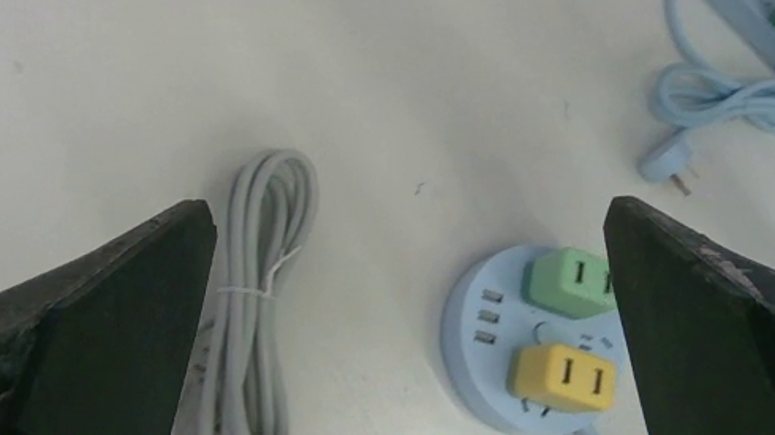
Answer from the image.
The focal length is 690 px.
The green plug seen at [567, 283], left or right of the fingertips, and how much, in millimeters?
82 mm right
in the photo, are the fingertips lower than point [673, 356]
No
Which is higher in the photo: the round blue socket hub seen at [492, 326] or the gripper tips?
The gripper tips
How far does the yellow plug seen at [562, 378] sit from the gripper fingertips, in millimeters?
238 mm
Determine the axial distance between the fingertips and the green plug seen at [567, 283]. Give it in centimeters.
8.4 cm
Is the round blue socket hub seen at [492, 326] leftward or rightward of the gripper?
Right
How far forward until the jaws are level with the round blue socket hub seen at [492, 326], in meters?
0.077 m
